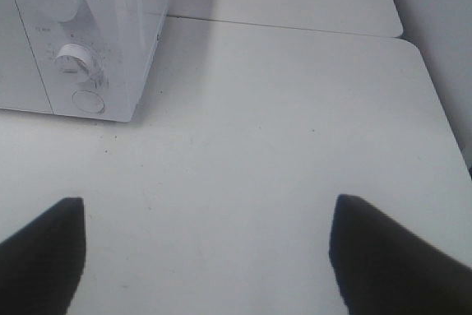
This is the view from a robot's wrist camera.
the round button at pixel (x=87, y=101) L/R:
Left
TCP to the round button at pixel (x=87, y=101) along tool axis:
33.9 centimetres
